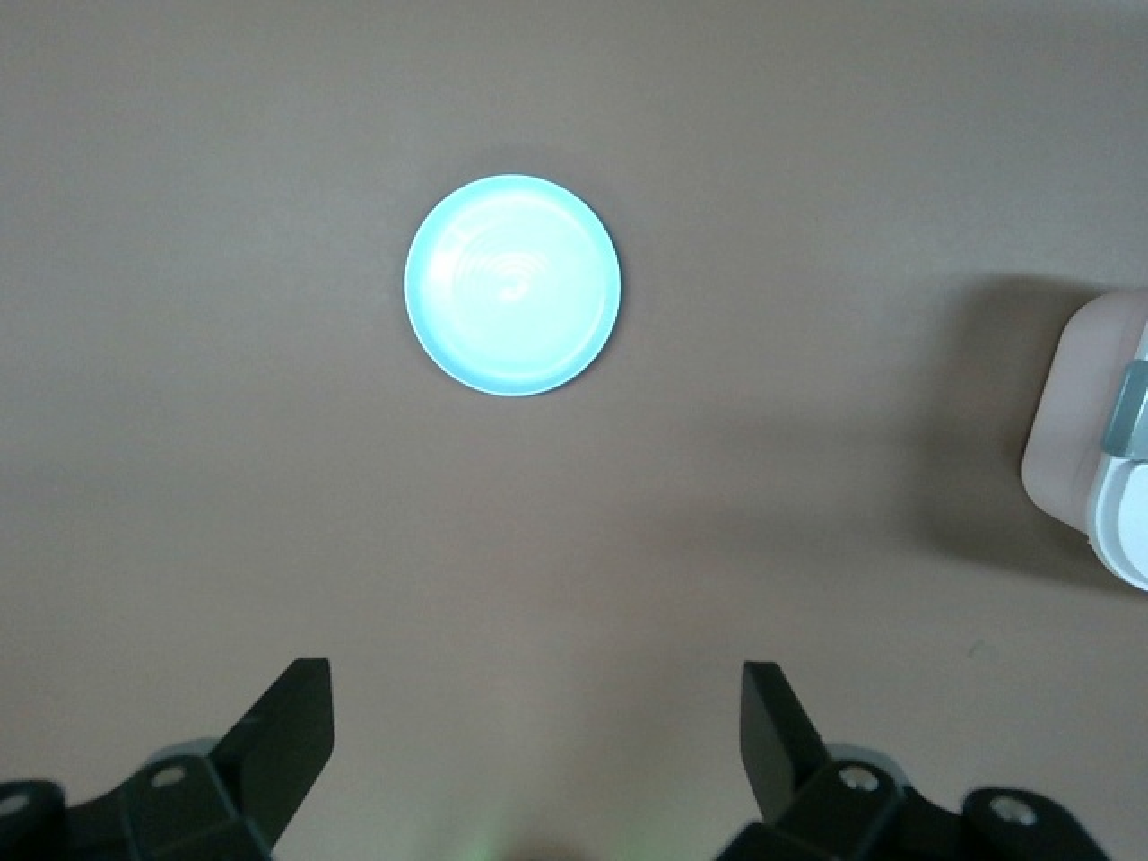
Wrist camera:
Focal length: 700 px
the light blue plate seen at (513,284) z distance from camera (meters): 0.597
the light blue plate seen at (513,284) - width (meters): 0.186
